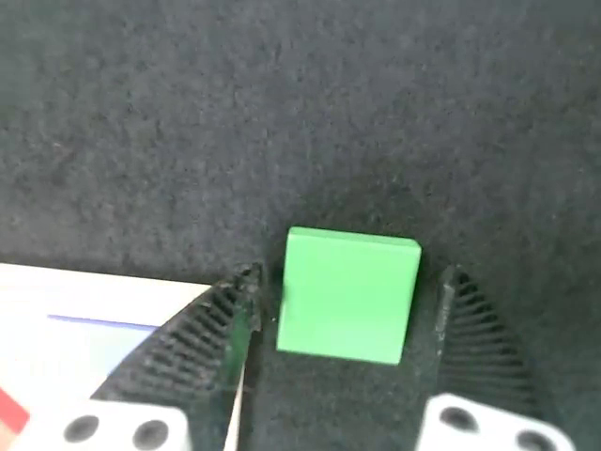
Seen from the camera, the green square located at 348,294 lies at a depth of 12 cm.
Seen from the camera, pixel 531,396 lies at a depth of 8 cm.
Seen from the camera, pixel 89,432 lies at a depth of 7 cm.
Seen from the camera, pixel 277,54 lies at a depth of 11 cm.
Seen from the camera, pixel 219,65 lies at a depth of 11 cm.
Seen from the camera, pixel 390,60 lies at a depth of 11 cm.
